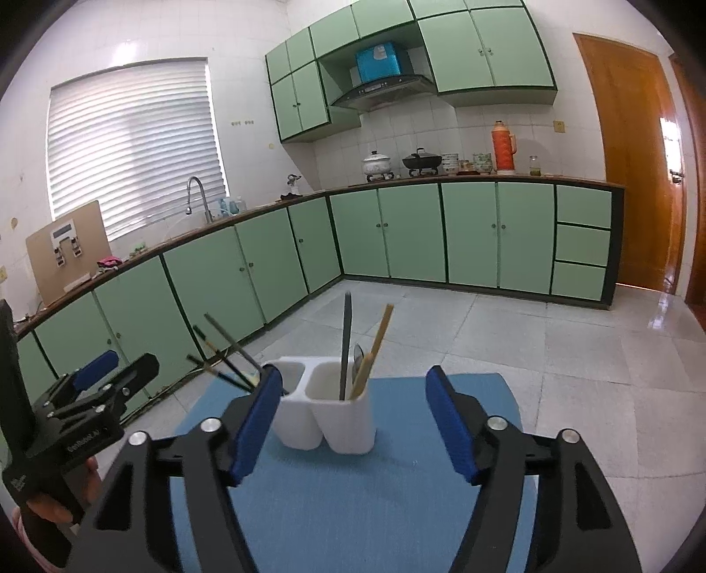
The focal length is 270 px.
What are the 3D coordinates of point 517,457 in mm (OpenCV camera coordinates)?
(48, 46, 59)

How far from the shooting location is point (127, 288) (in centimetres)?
101.0

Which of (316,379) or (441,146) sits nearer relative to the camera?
(316,379)

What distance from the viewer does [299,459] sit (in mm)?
335

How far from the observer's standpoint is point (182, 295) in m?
1.279

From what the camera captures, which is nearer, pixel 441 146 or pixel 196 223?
pixel 196 223

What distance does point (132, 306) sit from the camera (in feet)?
3.414

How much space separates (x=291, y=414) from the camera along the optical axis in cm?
30.6

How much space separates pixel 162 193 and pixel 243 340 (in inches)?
48.58

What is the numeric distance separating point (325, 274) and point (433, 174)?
45.89 inches

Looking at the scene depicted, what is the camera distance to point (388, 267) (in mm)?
2078

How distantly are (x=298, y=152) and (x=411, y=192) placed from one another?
1.438m

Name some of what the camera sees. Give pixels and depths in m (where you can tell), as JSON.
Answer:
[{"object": "blue mat", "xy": [353, 507], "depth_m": 0.257}, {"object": "dark handle", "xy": [345, 344]}, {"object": "holder", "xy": [327, 414], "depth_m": 0.291}]

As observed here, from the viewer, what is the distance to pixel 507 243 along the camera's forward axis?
56.53 inches

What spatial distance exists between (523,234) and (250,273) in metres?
1.692

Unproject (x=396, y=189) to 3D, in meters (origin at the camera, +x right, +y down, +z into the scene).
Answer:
(0.293, -0.758, 1.725)

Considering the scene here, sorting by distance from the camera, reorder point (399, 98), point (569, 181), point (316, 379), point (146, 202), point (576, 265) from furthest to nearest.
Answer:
point (399, 98) → point (146, 202) → point (576, 265) → point (569, 181) → point (316, 379)

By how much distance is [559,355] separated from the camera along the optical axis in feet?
3.328
